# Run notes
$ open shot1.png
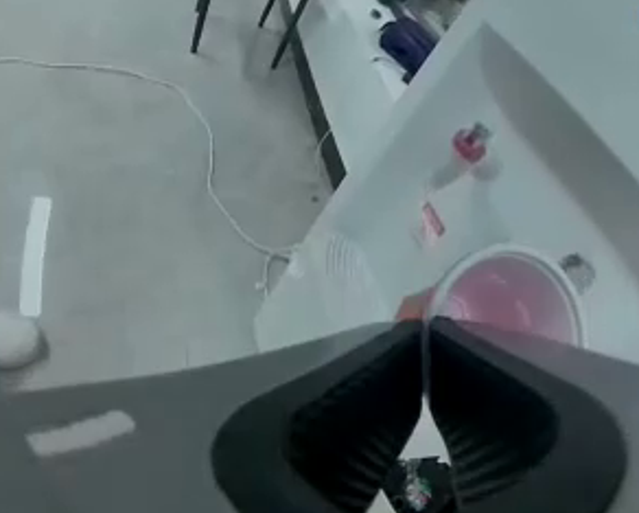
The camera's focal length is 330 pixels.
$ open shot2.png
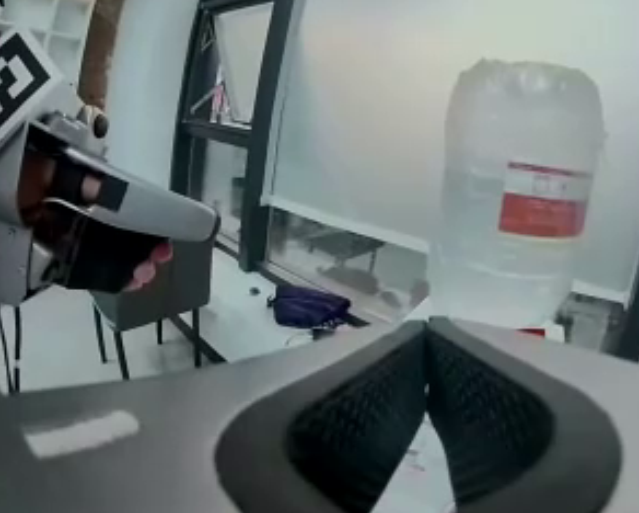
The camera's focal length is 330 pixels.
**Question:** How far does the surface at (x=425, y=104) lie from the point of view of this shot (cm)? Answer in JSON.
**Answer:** {"result_cm": 104.4}

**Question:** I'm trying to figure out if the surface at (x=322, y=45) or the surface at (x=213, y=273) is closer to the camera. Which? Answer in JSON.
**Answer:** {"result": "surface at (x=322, y=45)"}

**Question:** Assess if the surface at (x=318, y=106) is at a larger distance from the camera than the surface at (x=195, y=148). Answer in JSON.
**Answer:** {"result": false}

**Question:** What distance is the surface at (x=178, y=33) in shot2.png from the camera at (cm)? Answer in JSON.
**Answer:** {"result_cm": 183.6}

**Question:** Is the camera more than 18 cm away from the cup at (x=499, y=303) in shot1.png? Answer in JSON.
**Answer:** {"result": false}

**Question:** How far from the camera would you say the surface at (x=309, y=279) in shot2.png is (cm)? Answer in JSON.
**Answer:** {"result_cm": 169.0}

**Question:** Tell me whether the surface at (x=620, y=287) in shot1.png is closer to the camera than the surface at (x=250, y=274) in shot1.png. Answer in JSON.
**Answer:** {"result": true}

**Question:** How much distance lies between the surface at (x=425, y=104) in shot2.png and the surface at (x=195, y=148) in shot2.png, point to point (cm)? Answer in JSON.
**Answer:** {"result_cm": 168.1}

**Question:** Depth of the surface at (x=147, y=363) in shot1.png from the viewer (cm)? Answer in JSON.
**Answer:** {"result_cm": 68.4}

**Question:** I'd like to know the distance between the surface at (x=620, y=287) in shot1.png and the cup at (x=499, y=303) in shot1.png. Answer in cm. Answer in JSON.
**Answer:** {"result_cm": 11.0}

